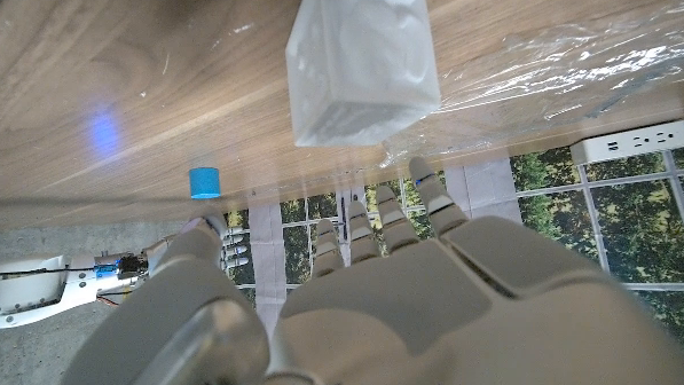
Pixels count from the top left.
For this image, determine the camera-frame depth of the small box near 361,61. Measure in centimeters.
around 10 centimeters
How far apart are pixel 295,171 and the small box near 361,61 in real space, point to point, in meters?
around 0.37 meters
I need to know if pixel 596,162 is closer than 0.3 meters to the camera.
no
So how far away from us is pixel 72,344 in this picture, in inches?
around 28 inches
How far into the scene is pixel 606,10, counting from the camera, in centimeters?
around 16 centimeters
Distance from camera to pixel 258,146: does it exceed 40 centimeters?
no
